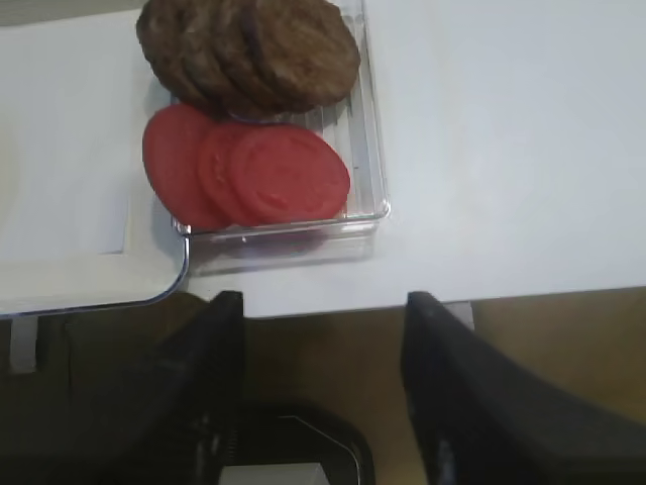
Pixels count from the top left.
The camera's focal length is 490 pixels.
Measured in 3D, the distance from the surface at (x=542, y=267) to the surface at (x=384, y=362) is 30.0 inches.
Measured from the camera, the closer of the surface at (x=399, y=88) and the surface at (x=540, y=467) is the surface at (x=540, y=467).
The surface at (x=204, y=405) and the surface at (x=399, y=88) are 12.5 inches apart.
The depth at the surface at (x=294, y=395) is 41.2 inches.
